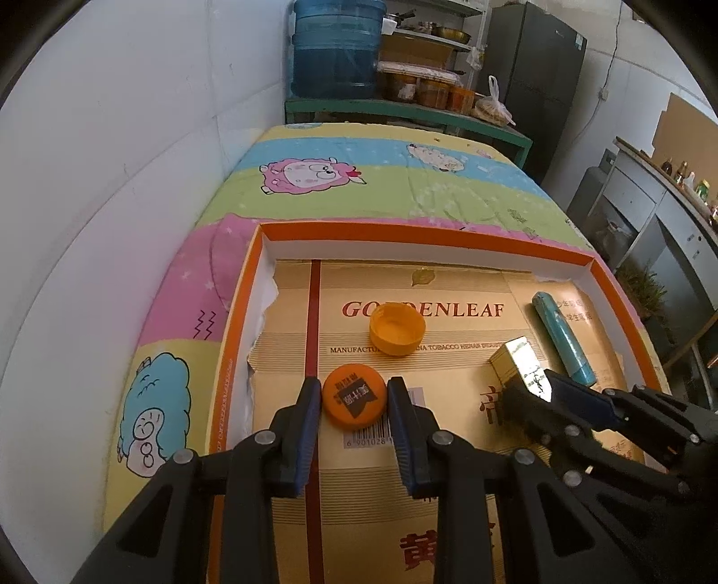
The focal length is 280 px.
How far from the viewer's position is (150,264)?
16.5 cm

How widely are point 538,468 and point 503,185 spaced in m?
0.399

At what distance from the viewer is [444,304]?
0.174 m

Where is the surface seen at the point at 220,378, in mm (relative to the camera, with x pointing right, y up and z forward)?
(-55, -26, 101)

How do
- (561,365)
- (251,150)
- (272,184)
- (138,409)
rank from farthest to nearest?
(251,150)
(272,184)
(561,365)
(138,409)

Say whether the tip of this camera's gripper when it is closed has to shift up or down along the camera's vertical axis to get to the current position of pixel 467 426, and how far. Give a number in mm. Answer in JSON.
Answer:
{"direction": "down", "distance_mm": 22}

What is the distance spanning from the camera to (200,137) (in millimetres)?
211

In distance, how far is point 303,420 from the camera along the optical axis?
3.52 inches

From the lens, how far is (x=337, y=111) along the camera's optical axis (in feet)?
2.059

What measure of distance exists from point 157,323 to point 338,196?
19.7 centimetres

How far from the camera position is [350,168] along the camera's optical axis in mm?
302

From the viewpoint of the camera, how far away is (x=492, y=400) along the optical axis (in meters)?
0.131

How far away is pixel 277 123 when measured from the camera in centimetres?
53.0

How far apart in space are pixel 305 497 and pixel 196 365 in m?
0.093

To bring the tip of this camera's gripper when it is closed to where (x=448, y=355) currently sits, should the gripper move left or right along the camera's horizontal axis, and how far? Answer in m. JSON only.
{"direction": "right", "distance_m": 0.052}

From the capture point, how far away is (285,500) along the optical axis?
3.82 inches

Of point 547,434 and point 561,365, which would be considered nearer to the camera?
point 547,434

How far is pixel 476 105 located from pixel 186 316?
1.017 metres

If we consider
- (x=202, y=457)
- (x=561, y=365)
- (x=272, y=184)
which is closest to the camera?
(x=202, y=457)

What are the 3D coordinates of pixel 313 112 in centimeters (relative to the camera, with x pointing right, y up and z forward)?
(-12.0, 57.6, 62.6)

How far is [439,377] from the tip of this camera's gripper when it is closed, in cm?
4.5

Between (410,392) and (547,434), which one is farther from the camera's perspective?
(410,392)

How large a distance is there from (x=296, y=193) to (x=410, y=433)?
0.809ft

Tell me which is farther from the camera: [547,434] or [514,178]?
[514,178]

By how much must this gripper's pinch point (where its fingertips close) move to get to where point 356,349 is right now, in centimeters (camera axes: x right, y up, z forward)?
(0.1, 1.6, 1.4)

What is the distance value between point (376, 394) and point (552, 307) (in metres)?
0.151

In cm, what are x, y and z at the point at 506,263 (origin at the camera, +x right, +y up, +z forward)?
(12.2, 4.1, 19.7)
